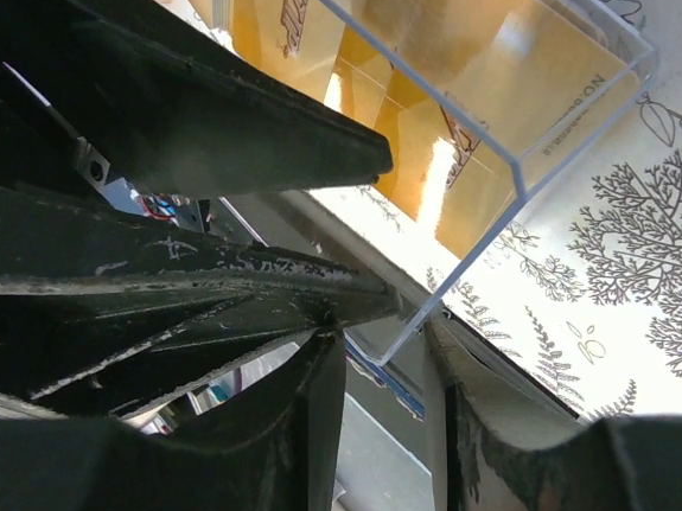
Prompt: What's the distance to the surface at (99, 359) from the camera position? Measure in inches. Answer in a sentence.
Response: Seen from the camera, the surface at (99, 359) lies at a depth of 4.2 inches.

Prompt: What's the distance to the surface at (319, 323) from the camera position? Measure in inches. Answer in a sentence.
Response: Seen from the camera, the surface at (319, 323) lies at a depth of 4.7 inches.

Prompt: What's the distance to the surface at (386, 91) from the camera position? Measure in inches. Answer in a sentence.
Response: Seen from the camera, the surface at (386, 91) lies at a depth of 6.0 inches.

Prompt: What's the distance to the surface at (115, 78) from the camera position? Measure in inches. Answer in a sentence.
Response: Seen from the camera, the surface at (115, 78) lies at a depth of 4.6 inches.

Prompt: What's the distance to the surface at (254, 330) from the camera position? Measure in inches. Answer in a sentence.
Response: Seen from the camera, the surface at (254, 330) lies at a depth of 4.7 inches.

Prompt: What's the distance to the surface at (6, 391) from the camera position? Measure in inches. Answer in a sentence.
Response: Seen from the camera, the surface at (6, 391) lies at a depth of 4.0 inches.

